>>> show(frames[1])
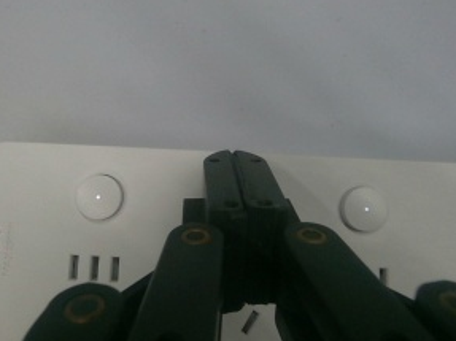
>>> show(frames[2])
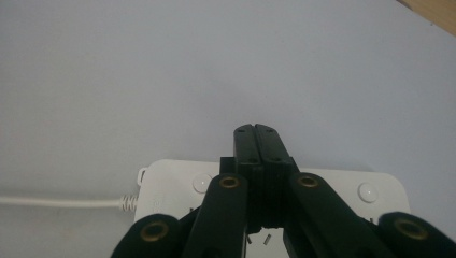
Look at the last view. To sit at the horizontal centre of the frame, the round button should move left.
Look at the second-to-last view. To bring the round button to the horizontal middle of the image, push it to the right.
